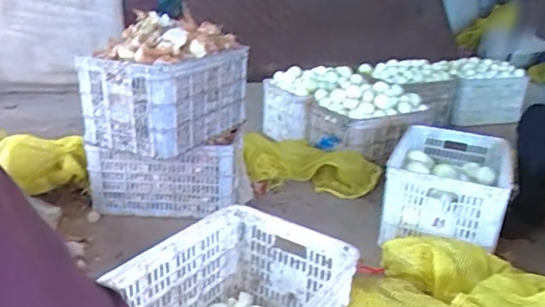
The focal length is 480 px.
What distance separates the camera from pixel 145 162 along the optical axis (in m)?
1.616

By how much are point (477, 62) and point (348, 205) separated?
922 mm

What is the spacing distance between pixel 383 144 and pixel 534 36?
1.096 metres

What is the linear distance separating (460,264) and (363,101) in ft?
3.100

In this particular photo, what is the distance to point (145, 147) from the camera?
1470mm

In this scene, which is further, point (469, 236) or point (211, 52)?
point (211, 52)

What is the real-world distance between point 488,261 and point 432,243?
0.629 feet

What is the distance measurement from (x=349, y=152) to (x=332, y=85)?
0.467m

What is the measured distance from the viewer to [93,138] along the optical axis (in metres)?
1.573

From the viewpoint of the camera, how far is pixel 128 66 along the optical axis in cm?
141.5

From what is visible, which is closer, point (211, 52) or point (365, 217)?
point (211, 52)

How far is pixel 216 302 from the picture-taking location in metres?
1.193

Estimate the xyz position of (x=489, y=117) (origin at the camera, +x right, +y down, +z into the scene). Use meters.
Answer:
(0.990, -0.166, 2.197)

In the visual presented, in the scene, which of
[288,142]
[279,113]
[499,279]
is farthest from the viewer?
[279,113]

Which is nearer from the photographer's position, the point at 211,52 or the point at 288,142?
the point at 211,52

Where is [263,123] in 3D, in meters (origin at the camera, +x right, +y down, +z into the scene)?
(-0.049, -0.161, 2.549)

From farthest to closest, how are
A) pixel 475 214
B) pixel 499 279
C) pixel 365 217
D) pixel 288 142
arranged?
pixel 288 142 → pixel 365 217 → pixel 475 214 → pixel 499 279

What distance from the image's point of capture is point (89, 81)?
4.956ft

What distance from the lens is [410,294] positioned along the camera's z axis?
104.7 centimetres

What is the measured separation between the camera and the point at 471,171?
1581 mm

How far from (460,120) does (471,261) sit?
39.53 inches

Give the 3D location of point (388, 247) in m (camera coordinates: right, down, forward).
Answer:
(0.318, 0.256, 1.314)

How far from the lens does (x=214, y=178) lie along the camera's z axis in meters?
1.633
